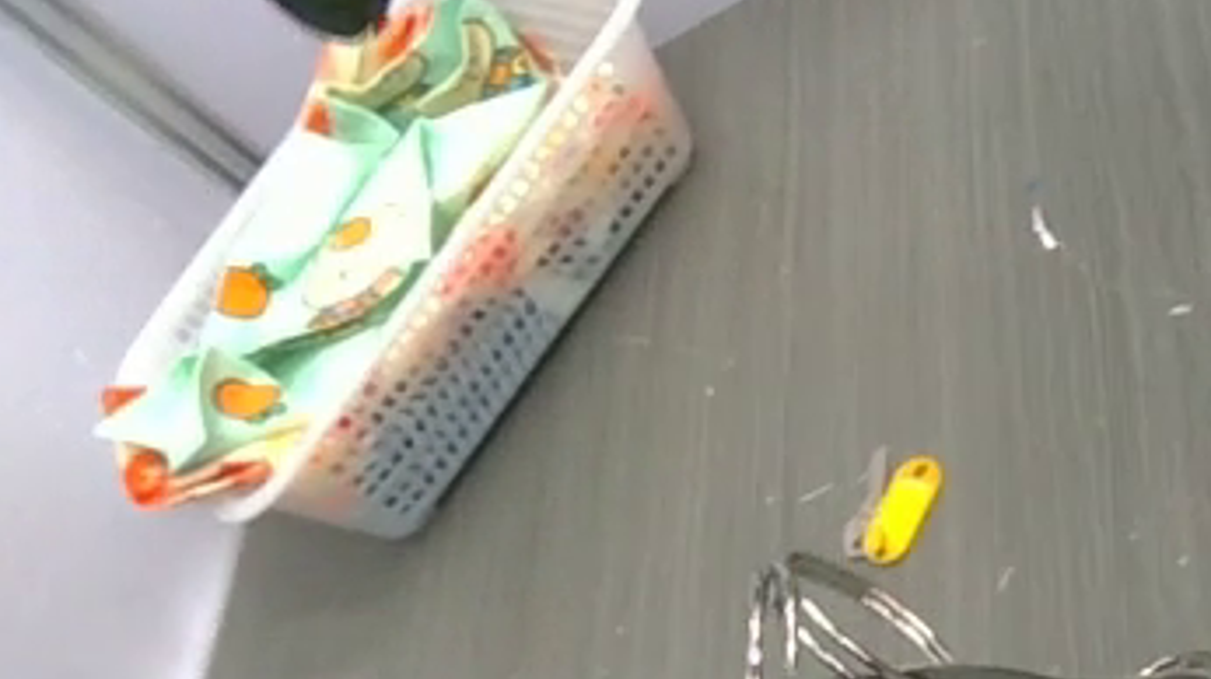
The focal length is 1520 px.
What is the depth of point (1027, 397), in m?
0.61
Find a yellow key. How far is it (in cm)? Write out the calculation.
Pixel: (908, 491)
Endpoints: (876, 563), (927, 459)
Size in pixels = √((927 - 876)² + (563 - 459)²) = 116 px
True size ≈ 4.8 cm
Depth = focal length · true size / size in pixels = 1520 · 4.8 / 116 = 62.9 cm
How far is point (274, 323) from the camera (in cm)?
83.2
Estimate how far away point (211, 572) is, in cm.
94.8
